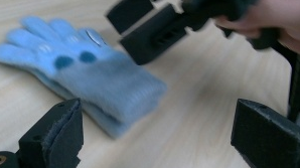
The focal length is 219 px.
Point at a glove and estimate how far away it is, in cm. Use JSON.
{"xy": [92, 78], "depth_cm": 16.0}
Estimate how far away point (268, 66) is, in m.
0.34
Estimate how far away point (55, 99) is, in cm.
16.9
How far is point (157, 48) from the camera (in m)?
0.14
